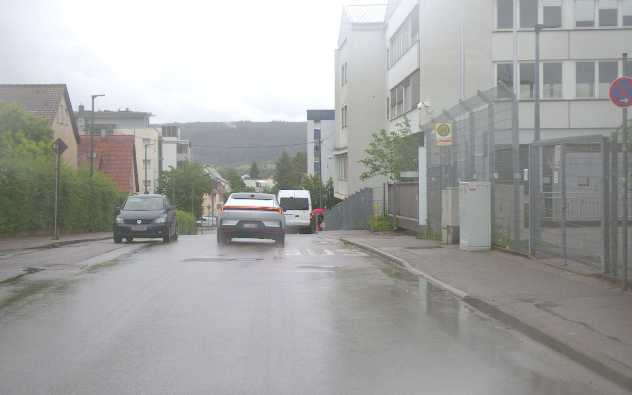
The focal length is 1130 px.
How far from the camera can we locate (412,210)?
51.3 m

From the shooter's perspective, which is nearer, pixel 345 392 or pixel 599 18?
pixel 345 392

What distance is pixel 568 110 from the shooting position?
54602mm

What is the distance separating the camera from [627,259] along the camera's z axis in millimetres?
16268

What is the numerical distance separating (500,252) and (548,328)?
40.8ft

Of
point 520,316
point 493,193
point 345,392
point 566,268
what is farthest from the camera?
point 493,193

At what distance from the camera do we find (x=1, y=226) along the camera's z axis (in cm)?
3235

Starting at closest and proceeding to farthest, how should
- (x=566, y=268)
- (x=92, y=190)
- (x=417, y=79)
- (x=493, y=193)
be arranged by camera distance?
(x=566, y=268) < (x=493, y=193) < (x=92, y=190) < (x=417, y=79)

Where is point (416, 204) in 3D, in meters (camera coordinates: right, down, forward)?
(4.60, 0.47, 50.43)

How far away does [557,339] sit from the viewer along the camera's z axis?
10.8 meters

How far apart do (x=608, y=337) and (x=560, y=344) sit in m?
0.46

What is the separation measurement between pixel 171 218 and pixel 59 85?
113 feet

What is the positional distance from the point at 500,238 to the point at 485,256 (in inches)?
80.3

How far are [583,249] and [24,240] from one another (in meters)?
17.5

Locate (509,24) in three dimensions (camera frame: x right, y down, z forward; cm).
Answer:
(1049, -900, 6054)

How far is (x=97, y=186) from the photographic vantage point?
48454mm

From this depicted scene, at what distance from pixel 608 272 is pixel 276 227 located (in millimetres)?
14962

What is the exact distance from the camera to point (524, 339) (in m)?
11.5

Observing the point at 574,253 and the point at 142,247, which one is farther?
the point at 142,247

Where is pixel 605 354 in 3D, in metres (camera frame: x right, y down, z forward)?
(2.52, 1.38, 9.73)

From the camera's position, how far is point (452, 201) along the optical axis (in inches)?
1167

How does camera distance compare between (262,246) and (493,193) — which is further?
(262,246)

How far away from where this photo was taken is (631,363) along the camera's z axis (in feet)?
30.4
